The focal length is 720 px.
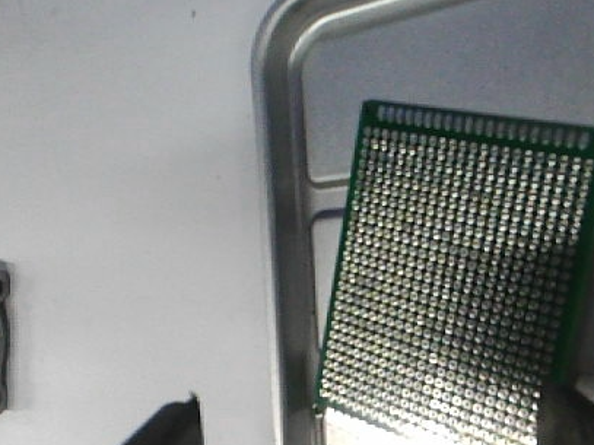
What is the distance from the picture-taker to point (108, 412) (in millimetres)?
237

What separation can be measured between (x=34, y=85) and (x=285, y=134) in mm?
118

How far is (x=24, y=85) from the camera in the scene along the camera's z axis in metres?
0.27

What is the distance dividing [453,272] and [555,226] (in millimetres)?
25

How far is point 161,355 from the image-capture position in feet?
0.73

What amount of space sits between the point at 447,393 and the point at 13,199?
181mm

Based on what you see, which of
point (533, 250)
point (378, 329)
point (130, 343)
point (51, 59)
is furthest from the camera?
point (51, 59)

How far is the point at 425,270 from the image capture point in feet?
0.54

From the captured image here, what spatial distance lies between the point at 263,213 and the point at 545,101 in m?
0.07

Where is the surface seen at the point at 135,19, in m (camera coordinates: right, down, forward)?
(-0.050, -0.062, 0.231)

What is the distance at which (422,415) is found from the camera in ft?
0.54

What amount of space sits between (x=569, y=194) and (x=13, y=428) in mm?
218

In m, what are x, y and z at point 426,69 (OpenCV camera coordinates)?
(0.030, -0.035, 0.166)

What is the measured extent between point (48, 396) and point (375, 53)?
167 millimetres

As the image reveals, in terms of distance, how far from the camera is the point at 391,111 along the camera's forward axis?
0.554 feet

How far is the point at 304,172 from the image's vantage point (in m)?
0.19

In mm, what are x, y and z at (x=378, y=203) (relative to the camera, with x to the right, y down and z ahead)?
(20, -5, 171)

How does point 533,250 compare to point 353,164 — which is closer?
point 533,250

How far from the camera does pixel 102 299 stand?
24.0cm

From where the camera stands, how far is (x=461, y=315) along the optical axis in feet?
0.52

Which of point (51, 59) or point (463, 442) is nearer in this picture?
point (463, 442)

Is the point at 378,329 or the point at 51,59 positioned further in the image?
the point at 51,59

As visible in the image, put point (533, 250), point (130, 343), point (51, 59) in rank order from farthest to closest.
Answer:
1. point (51, 59)
2. point (130, 343)
3. point (533, 250)
